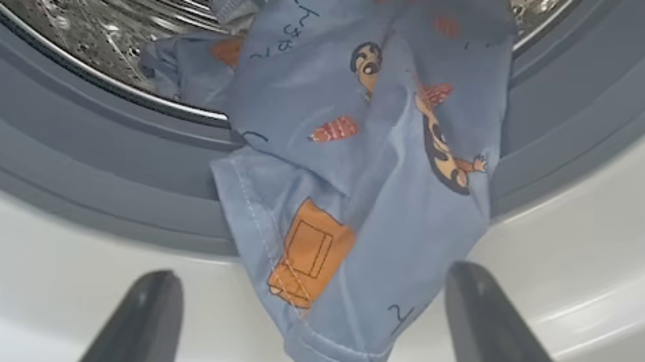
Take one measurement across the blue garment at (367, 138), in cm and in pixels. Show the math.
Actual size: about 11.8 cm
Edge pixels: (225, 210), (508, 69)
Apparent size = sqrt((508 - 225)^2 + (210 - 69)^2) = 316 px
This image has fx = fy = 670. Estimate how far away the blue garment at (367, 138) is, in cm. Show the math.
Depth = focal length * actual size / apparent size = 670 * 11.8 / 316 = 25.0 cm
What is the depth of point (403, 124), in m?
0.221
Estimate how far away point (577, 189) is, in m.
0.264
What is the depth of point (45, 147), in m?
0.244
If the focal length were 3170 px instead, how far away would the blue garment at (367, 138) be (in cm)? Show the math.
Depth = focal length * actual size / apparent size = 3170 * 11.8 / 316 = 118.4 cm
